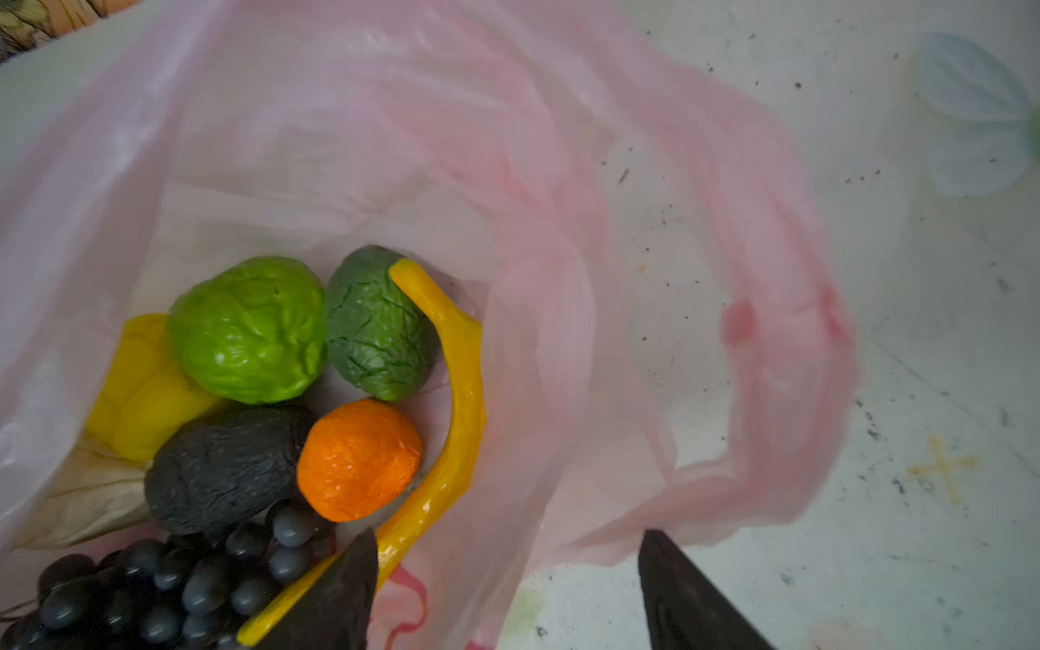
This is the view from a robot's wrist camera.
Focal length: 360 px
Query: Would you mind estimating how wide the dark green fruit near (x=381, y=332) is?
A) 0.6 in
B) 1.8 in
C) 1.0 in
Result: B
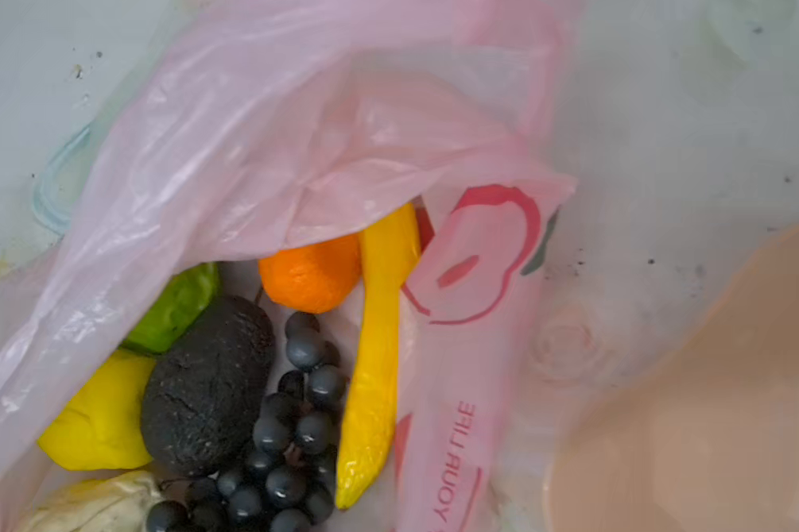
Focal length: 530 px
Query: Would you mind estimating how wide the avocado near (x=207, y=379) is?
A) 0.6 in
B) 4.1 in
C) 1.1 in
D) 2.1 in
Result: D
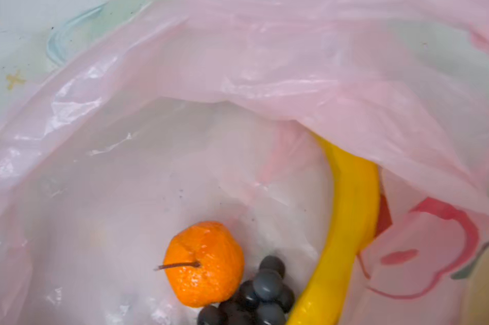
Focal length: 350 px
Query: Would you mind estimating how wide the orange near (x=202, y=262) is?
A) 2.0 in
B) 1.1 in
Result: A
